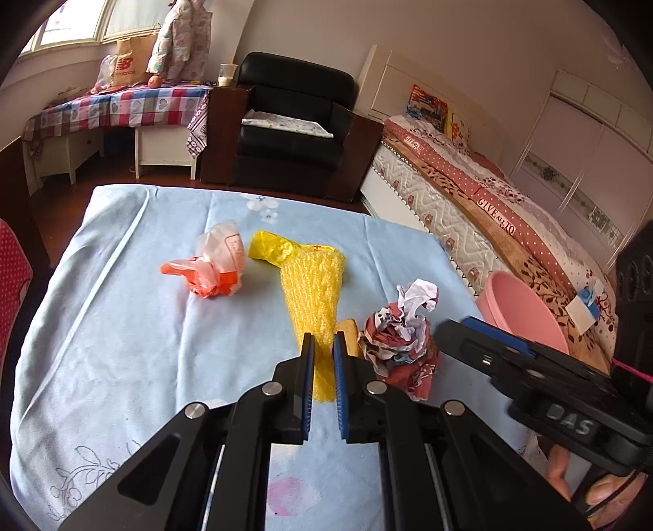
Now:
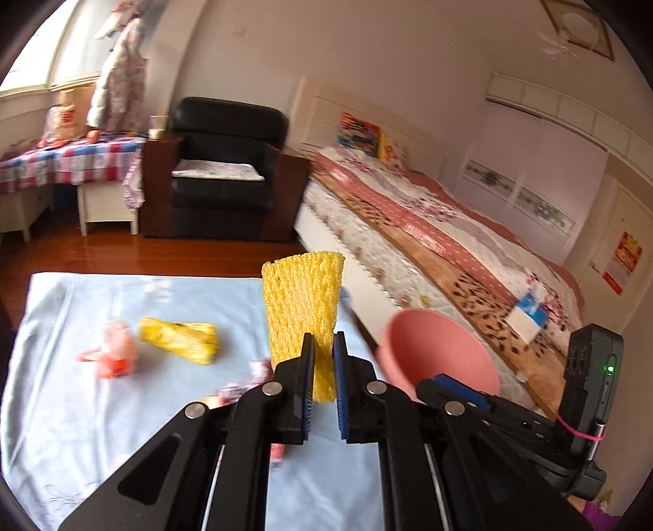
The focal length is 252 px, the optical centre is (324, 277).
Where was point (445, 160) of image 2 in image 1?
[506, 148]
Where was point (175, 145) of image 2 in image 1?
[245, 93]
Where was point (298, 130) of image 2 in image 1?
[368, 96]
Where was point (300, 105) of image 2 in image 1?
[370, 72]
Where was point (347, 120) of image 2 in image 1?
[417, 92]
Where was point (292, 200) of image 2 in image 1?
[361, 162]
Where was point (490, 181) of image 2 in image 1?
[548, 177]
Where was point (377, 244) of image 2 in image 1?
[450, 213]
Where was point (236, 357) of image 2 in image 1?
[357, 287]
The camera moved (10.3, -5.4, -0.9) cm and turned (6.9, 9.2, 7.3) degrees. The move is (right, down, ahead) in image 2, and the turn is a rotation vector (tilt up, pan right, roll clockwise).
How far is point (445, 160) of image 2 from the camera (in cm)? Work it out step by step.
Same point in image 1: (506, 148)
Lens distortion: too large to triangulate
Depth ≈ 254.4 cm
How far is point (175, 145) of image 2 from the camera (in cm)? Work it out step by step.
Same point in image 1: (245, 93)
Lens distortion: too large to triangulate
Depth ≈ 92.5 cm
